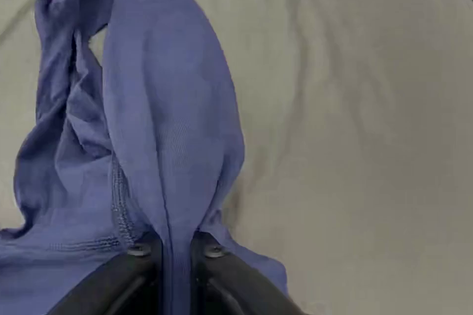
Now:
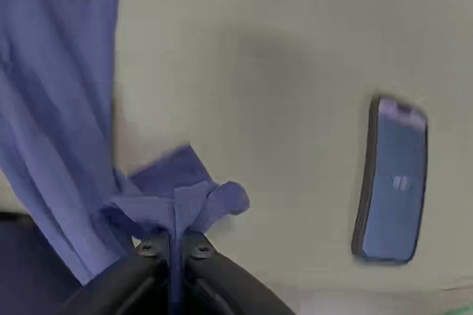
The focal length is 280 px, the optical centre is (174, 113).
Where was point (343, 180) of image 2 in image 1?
out of view
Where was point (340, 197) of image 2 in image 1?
out of view
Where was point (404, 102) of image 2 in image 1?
out of view
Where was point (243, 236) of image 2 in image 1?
out of view
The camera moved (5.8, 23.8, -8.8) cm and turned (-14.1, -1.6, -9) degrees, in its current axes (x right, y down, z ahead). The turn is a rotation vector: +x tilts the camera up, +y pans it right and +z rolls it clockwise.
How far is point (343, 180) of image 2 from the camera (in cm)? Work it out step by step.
In image 1: out of view, so can't triangulate
Depth ≈ 19.7 cm
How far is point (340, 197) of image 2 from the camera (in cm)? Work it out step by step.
In image 1: out of view, so can't triangulate
Depth ≈ 19.3 cm
